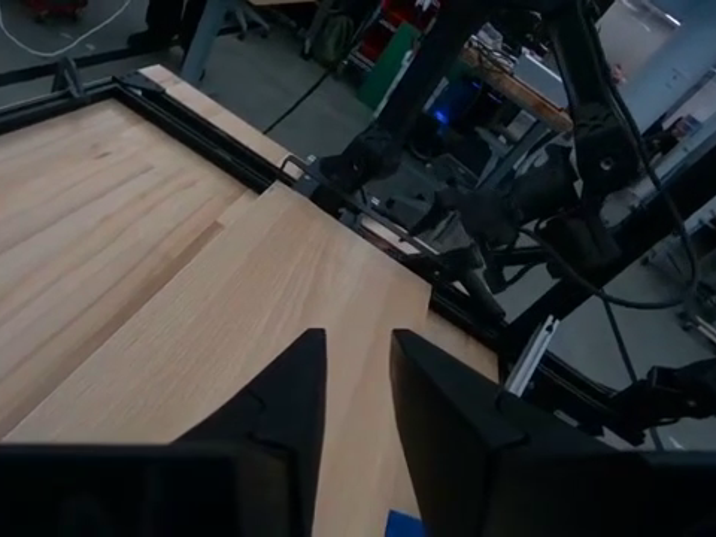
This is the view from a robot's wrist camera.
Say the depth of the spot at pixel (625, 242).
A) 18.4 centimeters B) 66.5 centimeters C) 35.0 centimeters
B
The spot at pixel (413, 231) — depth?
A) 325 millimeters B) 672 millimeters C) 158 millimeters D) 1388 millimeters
B
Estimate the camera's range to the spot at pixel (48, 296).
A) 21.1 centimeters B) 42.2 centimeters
B
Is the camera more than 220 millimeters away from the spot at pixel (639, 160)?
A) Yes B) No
A
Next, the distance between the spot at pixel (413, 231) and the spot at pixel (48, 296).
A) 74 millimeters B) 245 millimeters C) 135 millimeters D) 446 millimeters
D
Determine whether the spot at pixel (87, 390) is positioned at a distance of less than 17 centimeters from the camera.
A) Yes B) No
B
